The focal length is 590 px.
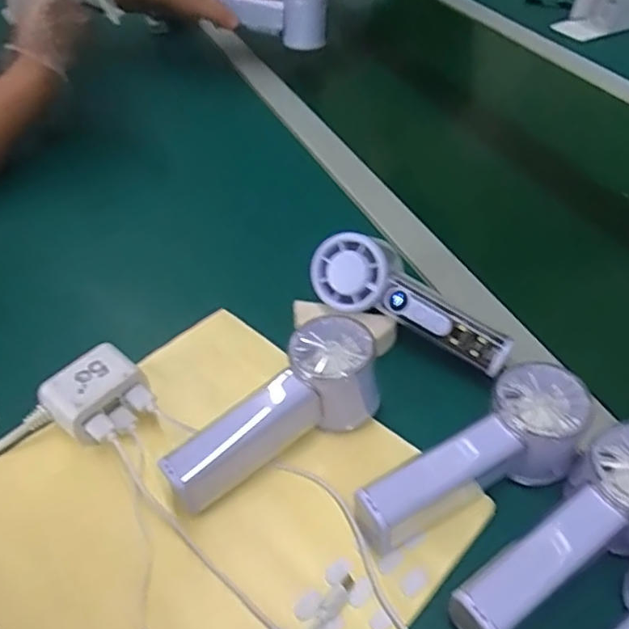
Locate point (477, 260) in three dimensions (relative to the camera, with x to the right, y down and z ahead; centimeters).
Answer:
(47.9, -15.8, 173.9)

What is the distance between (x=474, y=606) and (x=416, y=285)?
219mm

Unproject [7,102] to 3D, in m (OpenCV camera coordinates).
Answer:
(-0.315, -0.218, 0.603)

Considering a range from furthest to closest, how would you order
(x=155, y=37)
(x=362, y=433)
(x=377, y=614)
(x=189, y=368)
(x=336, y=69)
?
(x=336, y=69), (x=155, y=37), (x=189, y=368), (x=362, y=433), (x=377, y=614)

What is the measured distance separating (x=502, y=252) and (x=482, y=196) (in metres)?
0.174

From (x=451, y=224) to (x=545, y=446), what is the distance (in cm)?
146.8

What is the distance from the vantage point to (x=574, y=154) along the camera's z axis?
4.776 ft

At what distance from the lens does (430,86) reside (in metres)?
1.868

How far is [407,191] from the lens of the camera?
1.706 m

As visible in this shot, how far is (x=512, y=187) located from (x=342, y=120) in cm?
52.2

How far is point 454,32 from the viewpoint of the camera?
1.710 meters

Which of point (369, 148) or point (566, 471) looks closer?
point (566, 471)

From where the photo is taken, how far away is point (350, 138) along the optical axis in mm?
1606

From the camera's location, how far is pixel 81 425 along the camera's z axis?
0.369m

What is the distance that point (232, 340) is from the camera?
45.6cm

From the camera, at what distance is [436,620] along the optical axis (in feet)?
1.036

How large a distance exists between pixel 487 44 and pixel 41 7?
157.7cm

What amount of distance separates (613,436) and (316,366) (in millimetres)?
175

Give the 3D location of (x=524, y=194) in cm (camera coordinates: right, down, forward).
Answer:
(59.0, -33.8, 166.6)

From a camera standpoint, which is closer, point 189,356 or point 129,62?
point 189,356

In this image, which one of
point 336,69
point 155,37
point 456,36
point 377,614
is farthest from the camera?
point 456,36

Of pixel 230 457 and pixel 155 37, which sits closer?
pixel 230 457

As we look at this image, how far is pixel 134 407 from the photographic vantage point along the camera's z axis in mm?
392
